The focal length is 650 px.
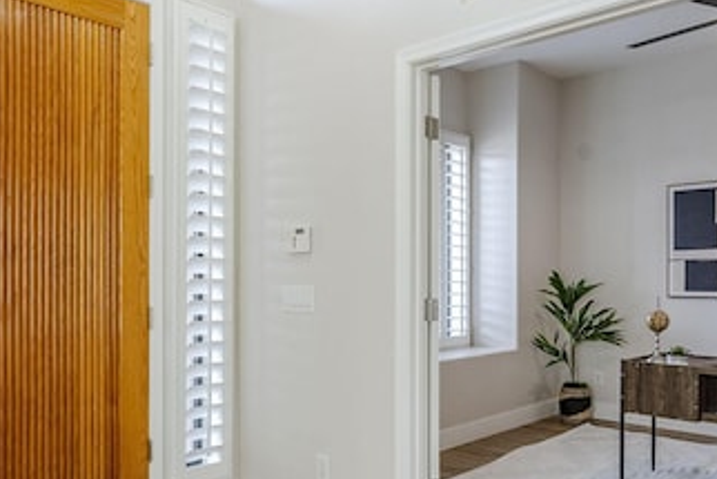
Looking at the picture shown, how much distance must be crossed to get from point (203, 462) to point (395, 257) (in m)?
1.57

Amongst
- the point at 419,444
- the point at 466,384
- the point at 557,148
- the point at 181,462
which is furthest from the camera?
the point at 557,148

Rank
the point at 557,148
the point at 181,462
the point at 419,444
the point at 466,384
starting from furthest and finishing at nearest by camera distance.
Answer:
the point at 557,148
the point at 466,384
the point at 181,462
the point at 419,444

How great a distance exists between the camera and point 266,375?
342 centimetres

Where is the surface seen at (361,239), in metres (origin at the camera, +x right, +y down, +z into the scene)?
(0.02, 0.01, 3.00)

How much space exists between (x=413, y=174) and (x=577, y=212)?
3.95m

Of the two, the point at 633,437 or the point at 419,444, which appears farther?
the point at 633,437

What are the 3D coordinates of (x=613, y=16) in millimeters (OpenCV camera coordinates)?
(896, -775, 2317)

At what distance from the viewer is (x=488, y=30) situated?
2.57 m

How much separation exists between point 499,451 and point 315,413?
2253mm

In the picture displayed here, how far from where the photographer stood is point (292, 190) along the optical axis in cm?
333

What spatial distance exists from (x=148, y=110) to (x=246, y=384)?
152 cm

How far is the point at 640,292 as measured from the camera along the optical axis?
585cm

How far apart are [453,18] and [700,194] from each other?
3.81m

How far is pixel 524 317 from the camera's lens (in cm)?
584

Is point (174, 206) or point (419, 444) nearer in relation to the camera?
point (419, 444)

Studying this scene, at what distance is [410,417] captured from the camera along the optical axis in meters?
2.75

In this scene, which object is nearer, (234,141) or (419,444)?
(419,444)

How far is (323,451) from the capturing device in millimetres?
3101

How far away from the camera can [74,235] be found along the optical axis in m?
3.01

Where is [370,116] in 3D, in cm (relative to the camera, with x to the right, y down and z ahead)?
(6, -55, 299)

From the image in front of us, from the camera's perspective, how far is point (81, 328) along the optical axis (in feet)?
9.91

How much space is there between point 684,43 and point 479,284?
2644 millimetres
